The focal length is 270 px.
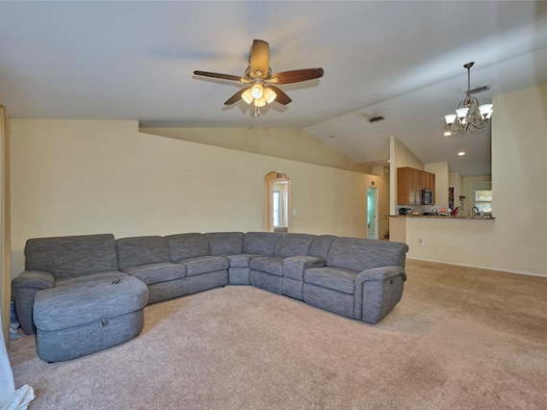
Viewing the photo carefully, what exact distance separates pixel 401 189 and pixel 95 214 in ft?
22.1

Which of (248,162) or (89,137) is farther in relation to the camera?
(248,162)

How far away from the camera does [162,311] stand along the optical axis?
3221mm

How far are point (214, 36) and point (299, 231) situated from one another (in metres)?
5.35

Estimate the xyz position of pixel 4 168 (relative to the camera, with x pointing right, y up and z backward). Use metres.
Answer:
(-2.46, 0.33, -2.37)

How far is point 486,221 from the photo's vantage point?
5.58 metres

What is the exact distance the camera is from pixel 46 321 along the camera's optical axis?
6.90 feet

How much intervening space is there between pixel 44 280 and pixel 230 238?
270 cm

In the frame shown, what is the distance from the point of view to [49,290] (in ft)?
7.92

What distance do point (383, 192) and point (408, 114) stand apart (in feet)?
15.8

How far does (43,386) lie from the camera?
1.86 m

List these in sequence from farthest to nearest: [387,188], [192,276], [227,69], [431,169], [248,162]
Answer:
[387,188] > [431,169] > [248,162] > [192,276] > [227,69]

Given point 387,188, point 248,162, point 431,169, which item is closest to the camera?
point 248,162

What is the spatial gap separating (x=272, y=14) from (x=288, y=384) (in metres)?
2.85

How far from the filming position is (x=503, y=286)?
4.45 metres

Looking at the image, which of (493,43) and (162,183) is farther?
(162,183)

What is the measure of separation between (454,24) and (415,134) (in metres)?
4.32

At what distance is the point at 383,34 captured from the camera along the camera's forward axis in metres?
2.80

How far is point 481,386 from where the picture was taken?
1987mm

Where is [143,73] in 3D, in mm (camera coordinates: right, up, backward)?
(-1398, 1402, -2845)

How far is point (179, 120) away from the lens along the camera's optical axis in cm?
478

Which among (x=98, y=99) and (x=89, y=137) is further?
(x=89, y=137)

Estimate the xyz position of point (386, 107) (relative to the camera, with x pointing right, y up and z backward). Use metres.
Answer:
(2.35, 2.04, -5.81)
